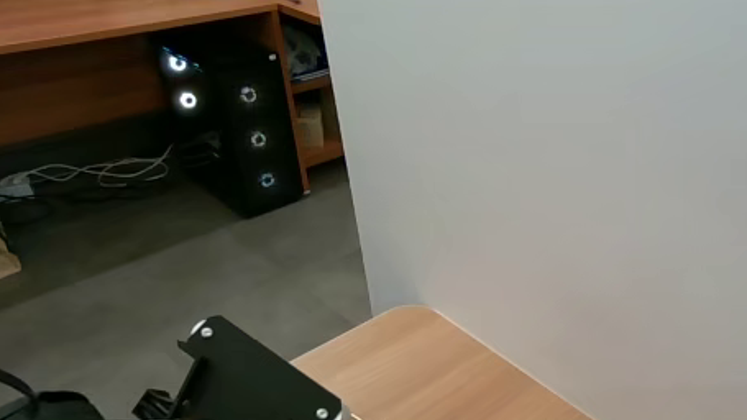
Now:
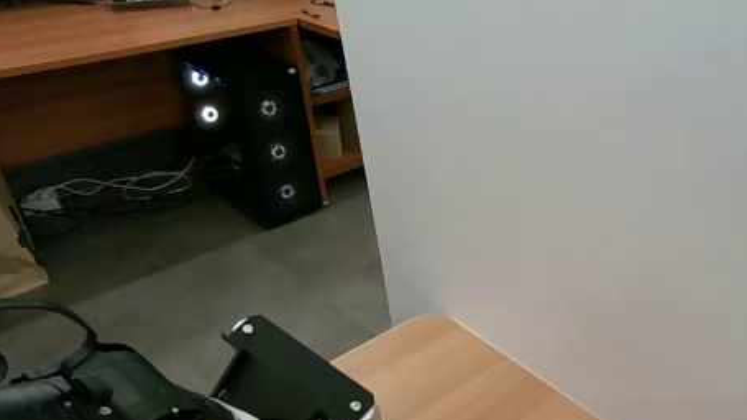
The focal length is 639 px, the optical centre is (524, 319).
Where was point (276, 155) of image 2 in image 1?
[256, 142]
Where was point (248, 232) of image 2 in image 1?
[227, 220]
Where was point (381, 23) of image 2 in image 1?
[363, 10]
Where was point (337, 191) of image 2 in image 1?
[318, 180]
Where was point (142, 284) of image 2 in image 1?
[118, 273]
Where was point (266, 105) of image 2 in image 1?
[246, 92]
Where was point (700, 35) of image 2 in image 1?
[681, 27]
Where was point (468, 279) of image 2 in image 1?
[450, 270]
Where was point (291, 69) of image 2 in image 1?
[271, 55]
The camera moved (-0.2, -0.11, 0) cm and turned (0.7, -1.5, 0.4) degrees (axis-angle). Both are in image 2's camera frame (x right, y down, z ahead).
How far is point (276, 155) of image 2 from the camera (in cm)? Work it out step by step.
Same point in image 1: (256, 142)
Lens distortion: small
With the camera's turn undone = (256, 142) rotated by (-0.7, 1.5, -0.4) degrees = (275, 154)
Shift in x = 275 - 276 = -1 px, too small to triangulate
Estimated depth ≈ 224.1 cm
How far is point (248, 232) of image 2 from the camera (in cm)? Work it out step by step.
Same point in image 1: (227, 220)
Lens distortion: small
With the camera's turn undone = (227, 220) rotated by (-0.7, 1.5, -0.4) degrees = (247, 231)
Shift in x = 247 - 248 = -1 px, too small to triangulate
Estimated depth ≈ 232.1 cm
